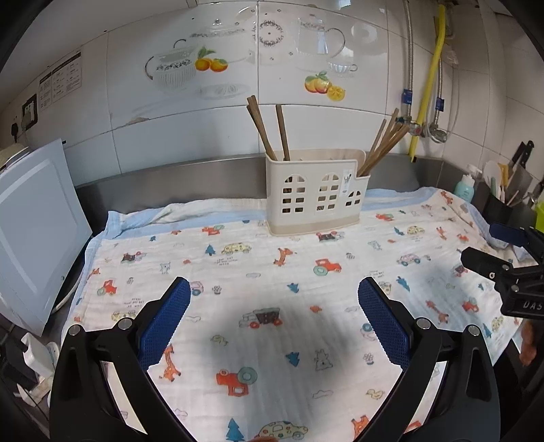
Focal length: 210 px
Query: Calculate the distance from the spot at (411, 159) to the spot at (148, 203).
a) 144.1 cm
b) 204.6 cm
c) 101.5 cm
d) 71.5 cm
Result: d
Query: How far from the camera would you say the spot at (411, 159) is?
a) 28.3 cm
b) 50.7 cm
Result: b
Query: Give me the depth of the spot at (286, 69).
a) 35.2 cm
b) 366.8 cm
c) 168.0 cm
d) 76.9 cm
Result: a
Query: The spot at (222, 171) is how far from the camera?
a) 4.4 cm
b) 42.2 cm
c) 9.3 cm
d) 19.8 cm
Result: b
